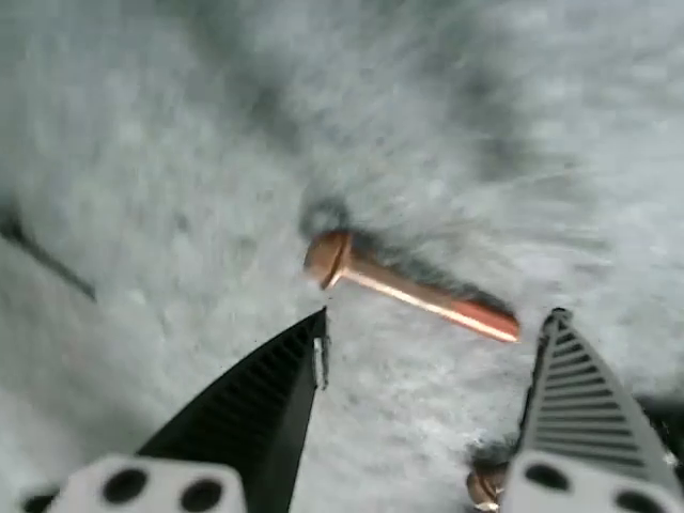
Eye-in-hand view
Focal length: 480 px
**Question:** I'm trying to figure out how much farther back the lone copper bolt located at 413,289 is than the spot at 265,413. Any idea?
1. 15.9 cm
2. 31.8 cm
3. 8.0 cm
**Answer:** 3

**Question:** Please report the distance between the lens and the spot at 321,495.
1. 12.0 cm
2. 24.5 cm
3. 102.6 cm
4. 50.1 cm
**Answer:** 2

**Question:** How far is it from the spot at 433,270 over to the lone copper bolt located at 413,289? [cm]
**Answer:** 1.0 cm

